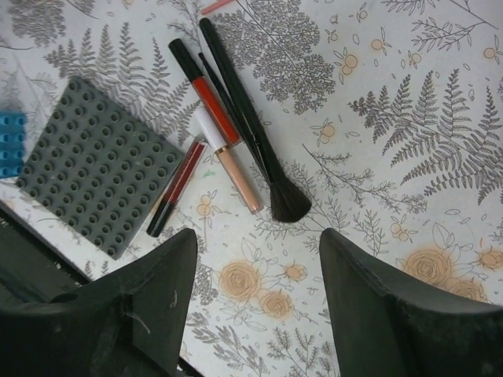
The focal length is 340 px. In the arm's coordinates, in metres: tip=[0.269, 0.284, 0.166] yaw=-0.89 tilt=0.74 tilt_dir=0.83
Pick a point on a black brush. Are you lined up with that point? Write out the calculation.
Black brush: pixel (289, 202)
Going straight down, the gripper lands at: (282, 188)
Gap right in the picture ≈ 0.006 m
Gap up in the picture ≈ -0.011 m
Picture right, in the arm's axes = (cos(yaw), sin(yaw)) = (cos(-0.89), sin(-0.89)) = (0.629, -0.777)
Picture up, in the arm's axes = (-sin(yaw), cos(yaw)) = (0.777, 0.629)
Move = gap right × picture right + gap up × picture up = 0.006 × (0.629, -0.777) + (-0.011) × (0.777, 0.629) = (-0.005, -0.012) m
Goal = tip + move = (0.269, 0.284) + (-0.005, -0.012) = (0.264, 0.272) m
Length of the move = √((-0.005)² + (-0.012)²) = 0.013 m
Lined up (within 0.02 m)? 0.013 < 0.02, so yes
